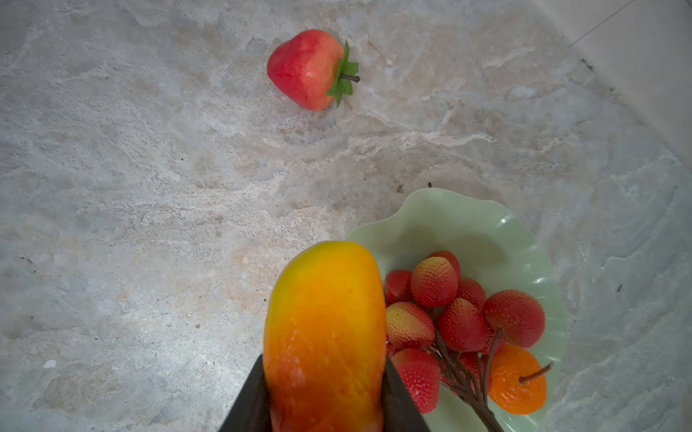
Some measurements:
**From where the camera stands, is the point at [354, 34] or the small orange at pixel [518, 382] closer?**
The small orange at pixel [518, 382]

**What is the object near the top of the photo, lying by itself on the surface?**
It is a red fruit resembling a strawberry, with green leaves and a short stem.

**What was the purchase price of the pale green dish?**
The photo cannot show that.

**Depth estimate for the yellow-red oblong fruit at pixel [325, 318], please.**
7.4 centimeters

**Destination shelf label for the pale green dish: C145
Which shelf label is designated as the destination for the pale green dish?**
C145

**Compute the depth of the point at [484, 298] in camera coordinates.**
22.8 centimeters

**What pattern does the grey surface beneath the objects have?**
A mottled, marble-like pattern

